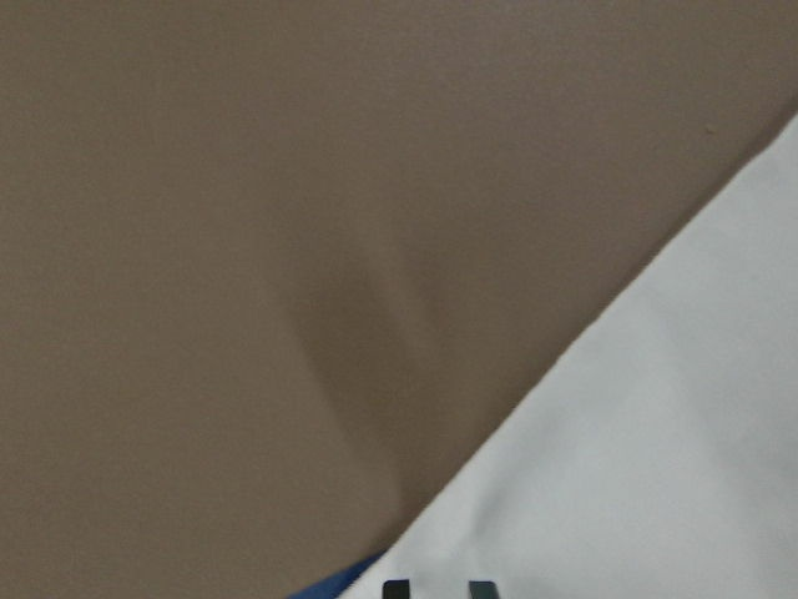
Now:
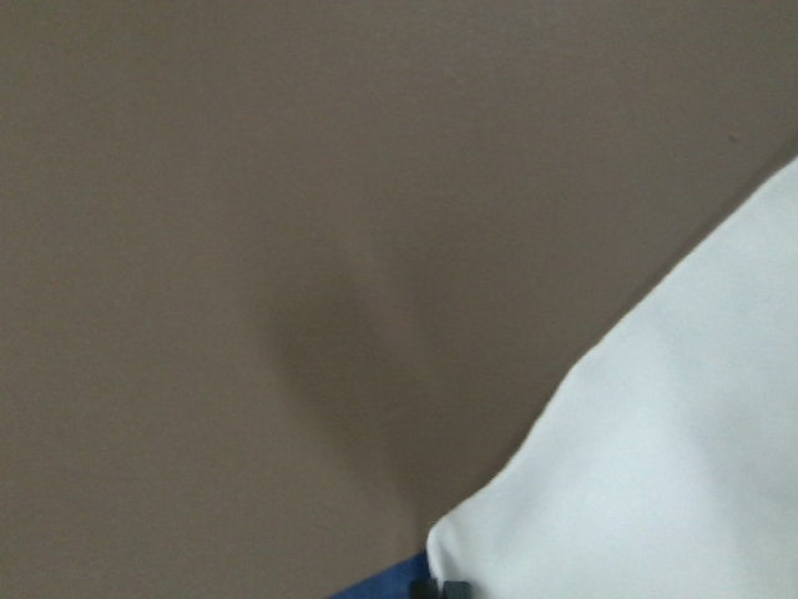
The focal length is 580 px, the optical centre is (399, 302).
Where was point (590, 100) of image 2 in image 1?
[574, 100]
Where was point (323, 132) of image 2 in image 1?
[333, 138]
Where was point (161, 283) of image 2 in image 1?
[191, 276]
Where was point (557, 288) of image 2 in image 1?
[553, 272]
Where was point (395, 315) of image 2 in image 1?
[404, 299]
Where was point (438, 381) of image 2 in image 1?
[445, 360]
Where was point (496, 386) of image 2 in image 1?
[501, 363]
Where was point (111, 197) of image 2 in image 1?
[147, 201]
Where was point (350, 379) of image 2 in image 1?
[364, 360]
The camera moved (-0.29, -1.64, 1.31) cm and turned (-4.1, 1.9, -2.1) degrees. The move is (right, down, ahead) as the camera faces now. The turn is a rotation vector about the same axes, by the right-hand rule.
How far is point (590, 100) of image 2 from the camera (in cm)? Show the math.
Match in image 1: (574, 100)
Lens distortion: small
Corrected for the turn = (574, 100) rotated by (4.1, -1.9, 2.1) degrees = (566, 61)
Disparity in y = 61 − 100 = -39 px
Pixels from centre = 61 − 302 = -241 px
Depth = (focal length × move down − pixels from centre × move ahead) ÷ disparity = (580 × (-1.64) − (-241) × 1.31) ÷ (-39) = (-951.2 − (-315.71)) ÷ (-39) = -635.49 ÷ (-39) = 16.3 cm
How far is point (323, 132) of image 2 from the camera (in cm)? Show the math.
Match in image 1: (333, 138)
Lens distortion: small
Corrected for the turn = (333, 138) rotated by (4.1, -1.9, 2.1) degrees = (319, 89)
Disparity in y = 89 − 132 = -43 px
Pixels from centre = 89 − 302 = -213 px
Depth = (focal length × move down − pixels from centre × move ahead) ÷ disparity = (580 × (-1.64) − (-213) × 1.31) ÷ (-43) = (-951.2 − (-279.03)) ÷ (-43) = -672.17 ÷ (-43) = 15.6 cm
